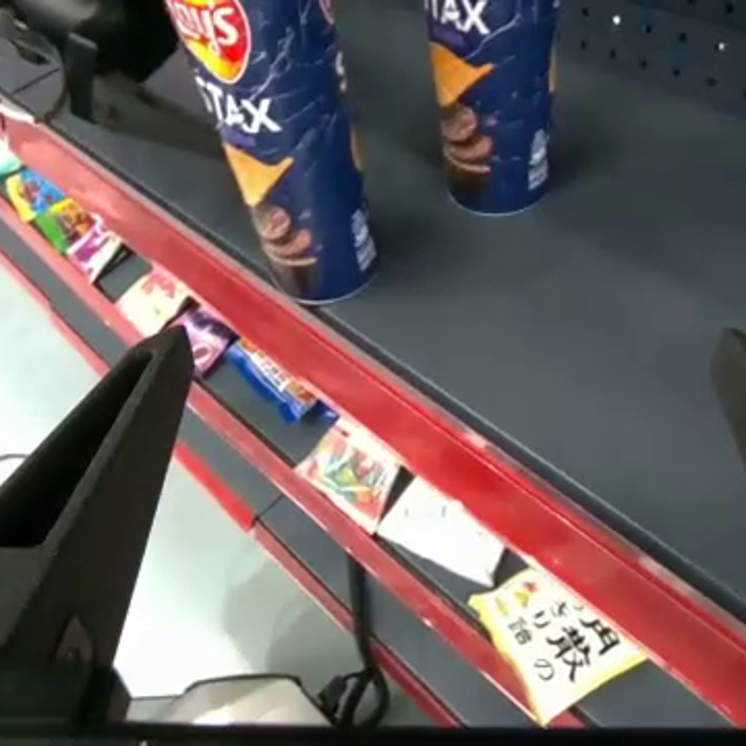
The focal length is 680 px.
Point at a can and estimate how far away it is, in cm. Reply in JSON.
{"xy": [490, 34], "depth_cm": 31.6}
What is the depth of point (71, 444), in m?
0.093
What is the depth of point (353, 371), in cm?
36.7
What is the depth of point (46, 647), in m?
0.074
